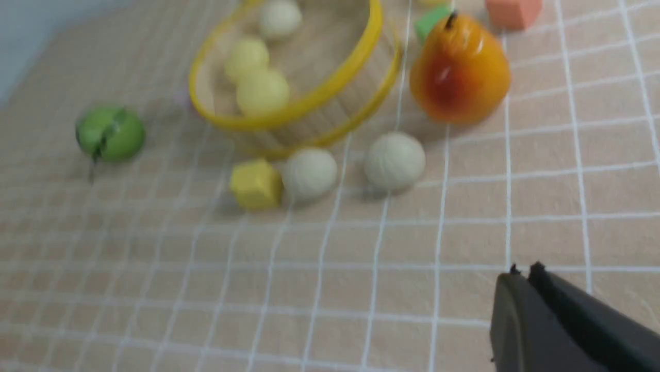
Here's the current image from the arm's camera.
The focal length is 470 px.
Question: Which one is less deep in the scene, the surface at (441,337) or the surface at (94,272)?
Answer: surface at (441,337)

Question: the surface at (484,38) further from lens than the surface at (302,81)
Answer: no

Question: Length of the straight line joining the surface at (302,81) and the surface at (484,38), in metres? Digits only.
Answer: 0.185

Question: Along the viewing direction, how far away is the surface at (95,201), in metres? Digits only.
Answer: 0.577

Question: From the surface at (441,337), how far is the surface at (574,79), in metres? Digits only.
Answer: 0.216

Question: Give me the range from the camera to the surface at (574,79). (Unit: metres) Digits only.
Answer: 0.354

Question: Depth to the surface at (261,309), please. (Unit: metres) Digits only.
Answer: 0.389

